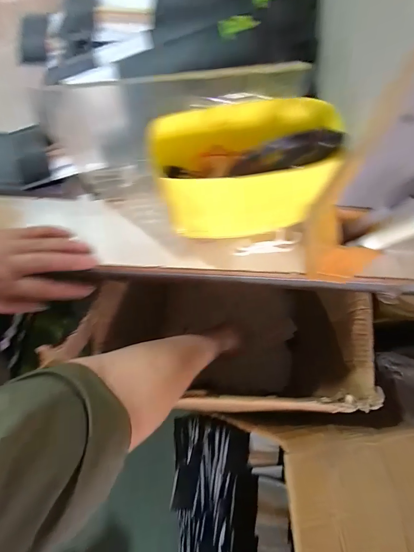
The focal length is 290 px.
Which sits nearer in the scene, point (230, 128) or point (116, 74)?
point (230, 128)

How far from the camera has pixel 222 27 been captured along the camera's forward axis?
311 millimetres

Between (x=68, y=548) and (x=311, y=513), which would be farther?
(x=68, y=548)

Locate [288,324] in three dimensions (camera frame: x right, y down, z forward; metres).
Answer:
(0.217, 0.130, 0.781)

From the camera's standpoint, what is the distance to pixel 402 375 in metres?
0.536

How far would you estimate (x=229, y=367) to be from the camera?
800 mm

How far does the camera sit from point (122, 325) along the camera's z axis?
49.3cm

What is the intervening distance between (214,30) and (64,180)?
0.233 meters

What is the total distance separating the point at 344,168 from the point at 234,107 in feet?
0.319

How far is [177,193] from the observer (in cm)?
22.5

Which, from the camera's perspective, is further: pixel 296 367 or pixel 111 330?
pixel 296 367

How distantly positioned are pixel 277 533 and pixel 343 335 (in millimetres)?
331

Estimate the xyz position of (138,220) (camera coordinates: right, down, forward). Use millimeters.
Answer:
(-79, -64, 342)

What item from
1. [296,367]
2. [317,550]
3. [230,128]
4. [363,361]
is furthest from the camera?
[296,367]

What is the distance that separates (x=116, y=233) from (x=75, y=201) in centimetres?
6.7

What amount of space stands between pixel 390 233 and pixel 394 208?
1.14 inches

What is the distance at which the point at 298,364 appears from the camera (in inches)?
29.41

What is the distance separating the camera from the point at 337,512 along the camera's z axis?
1.190 ft

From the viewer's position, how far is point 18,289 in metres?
0.311

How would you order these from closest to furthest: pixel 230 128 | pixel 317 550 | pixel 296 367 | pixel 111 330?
pixel 230 128 < pixel 317 550 < pixel 111 330 < pixel 296 367

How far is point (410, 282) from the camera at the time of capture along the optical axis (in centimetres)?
31.1

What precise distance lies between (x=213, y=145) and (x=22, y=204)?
24.7 centimetres

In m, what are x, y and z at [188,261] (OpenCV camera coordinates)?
(-0.020, -0.016, 0.320)
